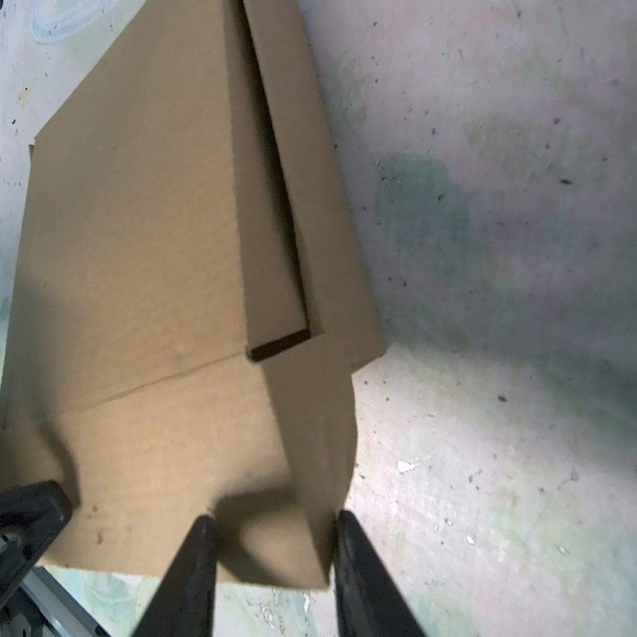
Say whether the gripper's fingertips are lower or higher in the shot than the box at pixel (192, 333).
lower

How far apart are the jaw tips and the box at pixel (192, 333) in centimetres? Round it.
5 centimetres

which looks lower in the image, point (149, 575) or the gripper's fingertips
point (149, 575)

